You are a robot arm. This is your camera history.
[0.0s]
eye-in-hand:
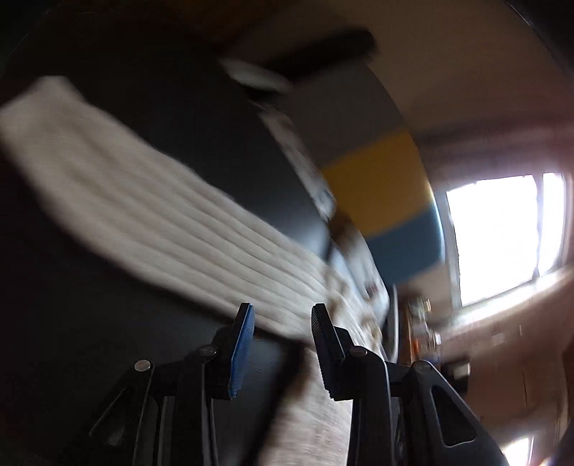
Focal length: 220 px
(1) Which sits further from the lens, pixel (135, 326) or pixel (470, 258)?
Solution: pixel (470, 258)
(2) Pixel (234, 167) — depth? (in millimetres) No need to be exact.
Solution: 253
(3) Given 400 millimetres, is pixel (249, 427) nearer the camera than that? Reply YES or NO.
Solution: YES.
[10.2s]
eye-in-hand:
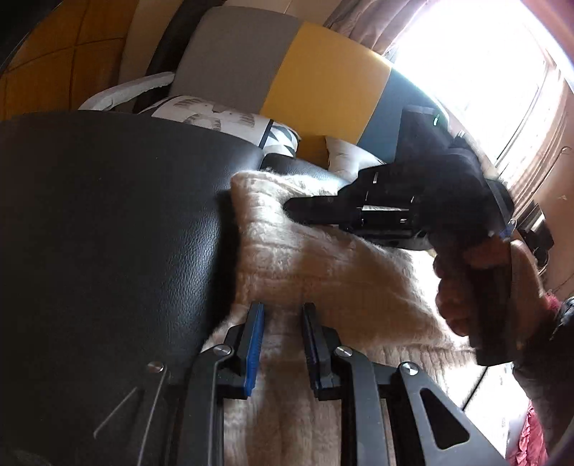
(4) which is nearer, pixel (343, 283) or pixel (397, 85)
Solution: pixel (343, 283)
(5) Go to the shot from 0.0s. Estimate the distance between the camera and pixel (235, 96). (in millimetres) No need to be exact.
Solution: 312
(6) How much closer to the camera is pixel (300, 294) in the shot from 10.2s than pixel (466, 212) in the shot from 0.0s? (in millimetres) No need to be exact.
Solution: 902
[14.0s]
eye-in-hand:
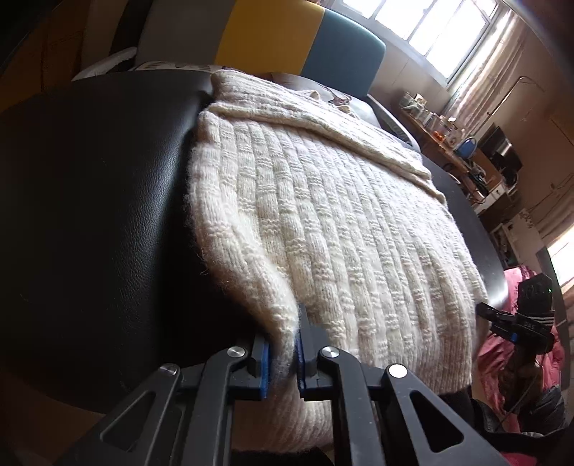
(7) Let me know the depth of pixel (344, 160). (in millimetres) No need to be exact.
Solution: 256
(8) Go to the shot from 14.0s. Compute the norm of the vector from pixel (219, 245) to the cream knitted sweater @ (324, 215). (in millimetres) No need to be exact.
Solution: 97
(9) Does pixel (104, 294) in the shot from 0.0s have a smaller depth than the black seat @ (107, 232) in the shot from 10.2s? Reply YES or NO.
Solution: YES.
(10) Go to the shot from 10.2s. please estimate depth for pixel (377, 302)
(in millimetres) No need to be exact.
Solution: 142
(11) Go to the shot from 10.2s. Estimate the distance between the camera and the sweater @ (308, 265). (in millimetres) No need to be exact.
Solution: 145
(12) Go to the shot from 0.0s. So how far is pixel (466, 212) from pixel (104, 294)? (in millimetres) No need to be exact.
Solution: 1615
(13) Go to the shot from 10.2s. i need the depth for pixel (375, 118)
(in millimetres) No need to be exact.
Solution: 670
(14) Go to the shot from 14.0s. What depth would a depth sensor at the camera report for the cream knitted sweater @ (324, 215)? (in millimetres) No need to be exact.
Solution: 180
